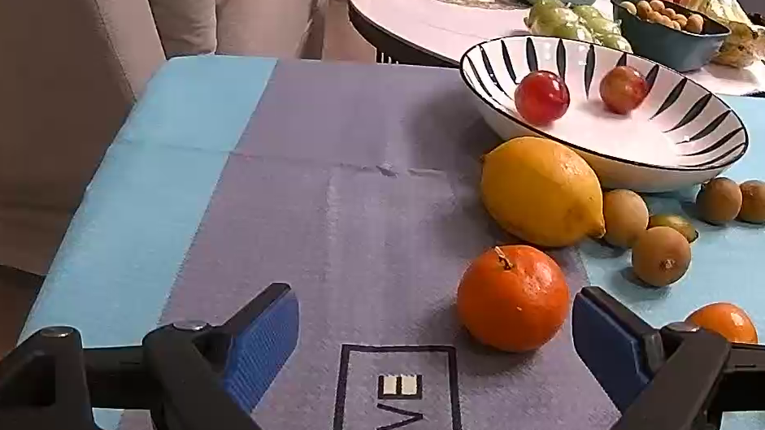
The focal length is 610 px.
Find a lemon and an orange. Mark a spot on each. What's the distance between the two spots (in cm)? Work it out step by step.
Lemon: pixel (538, 187), depth ≈ 25.5 cm
Orange: pixel (511, 301), depth ≈ 20.1 cm
Gap in the image plane ≈ 4.0 cm
Depth gap = 25.5 − 20.1 = 5.4 cm
Total distance = √(gap in the image plane² + depth gap²) = √(4.0² + 5.4²) = 6.7 cm
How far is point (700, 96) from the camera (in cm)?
39.1
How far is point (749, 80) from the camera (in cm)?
92.7
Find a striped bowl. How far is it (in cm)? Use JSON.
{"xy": [683, 136], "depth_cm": 38.1}
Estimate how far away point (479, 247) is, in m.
0.266
